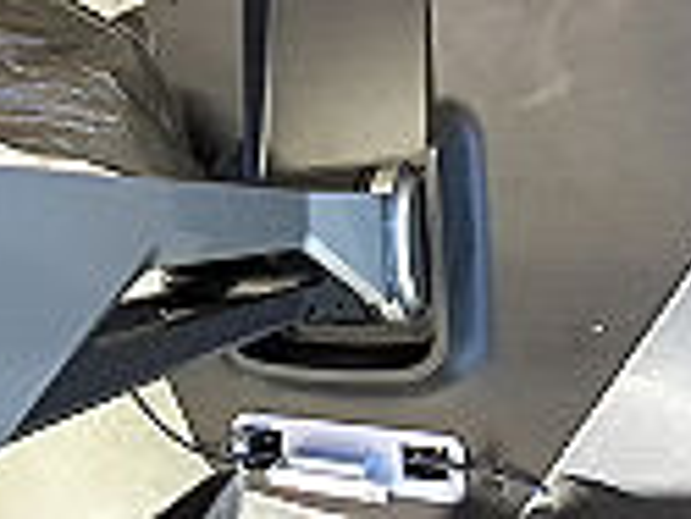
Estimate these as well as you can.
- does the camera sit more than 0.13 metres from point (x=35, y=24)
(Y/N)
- Y
